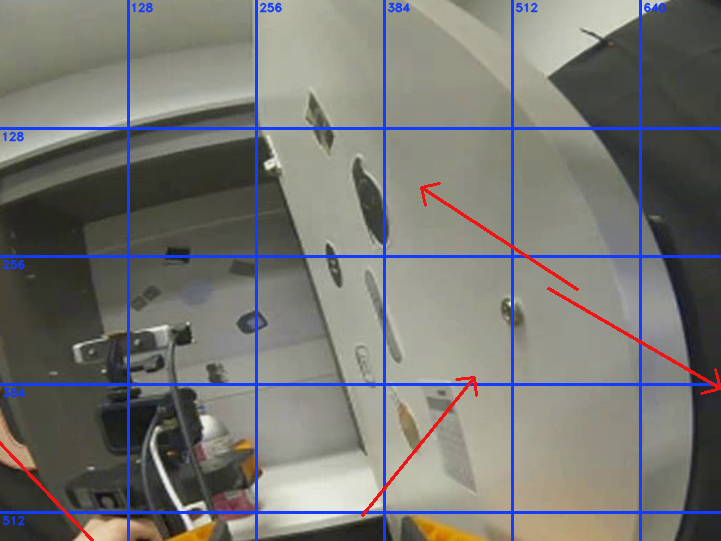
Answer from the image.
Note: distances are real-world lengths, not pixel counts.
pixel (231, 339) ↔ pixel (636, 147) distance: 1.09 m.
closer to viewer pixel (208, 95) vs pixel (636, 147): Pixel (636, 147).
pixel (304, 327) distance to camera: 0.88 m.
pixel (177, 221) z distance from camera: 0.84 m.
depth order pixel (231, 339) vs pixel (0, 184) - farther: Pixel (231, 339).
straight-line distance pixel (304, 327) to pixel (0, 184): 0.64 m.
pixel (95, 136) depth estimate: 0.49 m.
